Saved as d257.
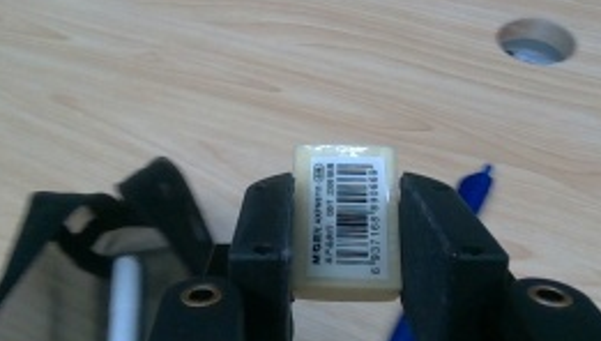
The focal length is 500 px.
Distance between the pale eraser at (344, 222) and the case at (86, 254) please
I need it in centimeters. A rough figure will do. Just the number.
18
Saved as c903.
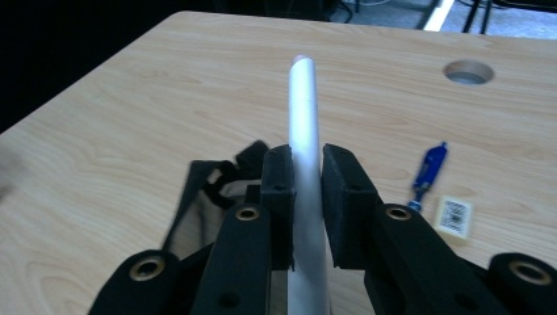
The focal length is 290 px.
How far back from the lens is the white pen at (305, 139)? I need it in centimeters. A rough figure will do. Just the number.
11
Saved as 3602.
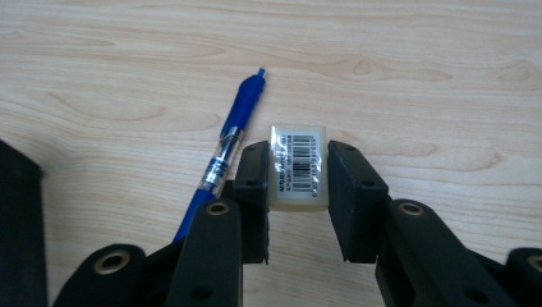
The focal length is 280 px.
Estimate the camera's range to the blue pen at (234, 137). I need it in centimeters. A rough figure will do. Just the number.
17
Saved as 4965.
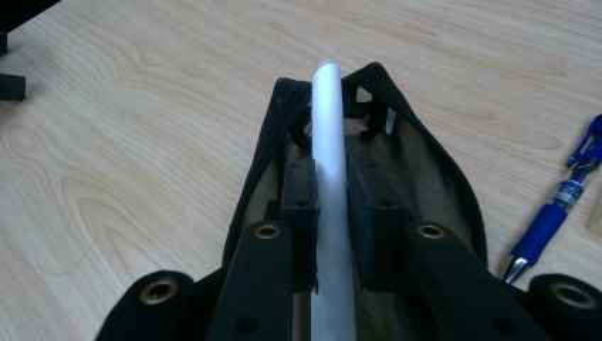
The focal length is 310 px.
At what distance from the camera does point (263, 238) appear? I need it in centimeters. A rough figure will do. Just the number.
7
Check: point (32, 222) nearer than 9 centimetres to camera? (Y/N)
N.
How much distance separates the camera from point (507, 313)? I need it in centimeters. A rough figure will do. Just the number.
5
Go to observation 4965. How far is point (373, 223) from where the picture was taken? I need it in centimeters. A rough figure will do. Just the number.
7
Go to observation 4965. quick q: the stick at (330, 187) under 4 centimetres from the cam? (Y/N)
N.
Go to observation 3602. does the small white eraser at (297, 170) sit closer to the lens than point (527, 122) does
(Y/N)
Y.
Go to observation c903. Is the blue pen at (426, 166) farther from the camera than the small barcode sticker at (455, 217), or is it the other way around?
blue pen
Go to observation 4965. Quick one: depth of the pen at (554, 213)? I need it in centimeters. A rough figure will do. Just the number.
17
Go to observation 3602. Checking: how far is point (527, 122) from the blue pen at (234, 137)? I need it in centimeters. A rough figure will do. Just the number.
18
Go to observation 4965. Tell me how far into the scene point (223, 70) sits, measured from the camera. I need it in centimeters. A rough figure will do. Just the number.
27
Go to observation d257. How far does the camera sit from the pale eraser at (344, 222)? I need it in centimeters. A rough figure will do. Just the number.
10
